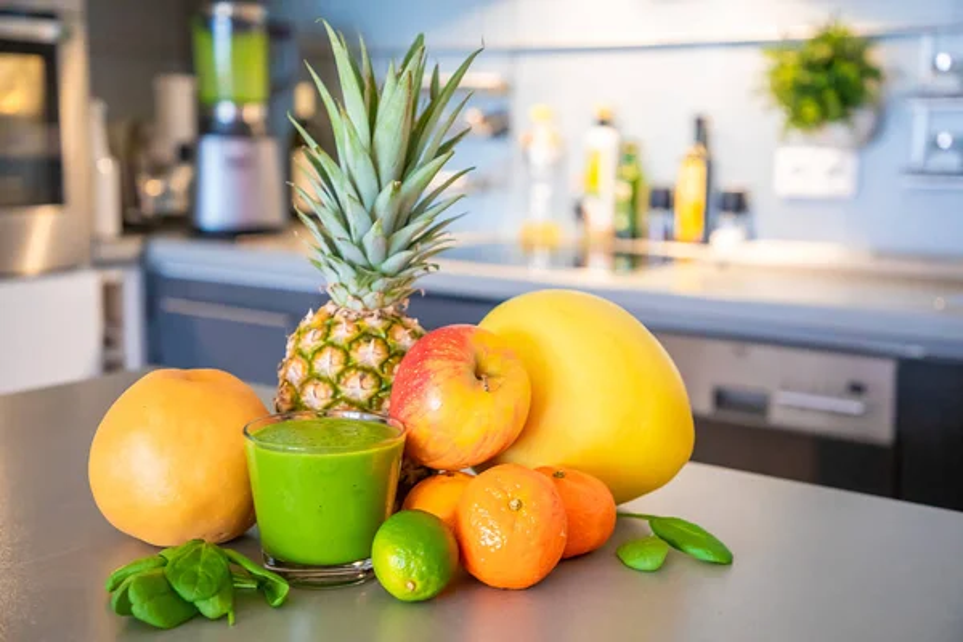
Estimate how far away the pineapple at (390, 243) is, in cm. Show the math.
Edges: (419, 34), (381, 414)
Physical size ≈ 31.6 cm
Size in the image = √((419 − 381)² + (414 − 34)²) = 382 px
Focal length ≈ 1130 px
Distance = focal length × physical size / size in the image = 1130 × 31.6 / 382 = 93.5 cm
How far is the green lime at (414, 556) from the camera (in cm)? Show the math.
Edges: (414, 510), (414, 602)
Physical size ≈ 6.1 cm
Size in the image = 602 − 510 = 92 px
Distance = focal length × physical size / size in the image = 1130 × 6.1 / 92 = 74.9 cm
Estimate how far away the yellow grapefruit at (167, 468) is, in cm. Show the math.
Edges: (88, 457), (246, 457)
Physical size ≈ 11.8 cm
Size in the image = 246 − 88 = 158 px
Distance = focal length × physical size / size in the image = 1130 × 11.8 / 158 = 84.4 cm
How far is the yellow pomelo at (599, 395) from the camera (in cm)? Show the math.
Edges: (495, 458), (690, 457)
Physical size ≈ 15.8 cm
Size in the image = √((690 − 495)² + (458 − 457)²) = 195 px
Distance = focal length × physical size / size in the image = 1130 × 15.8 / 195 = 91.6 cm
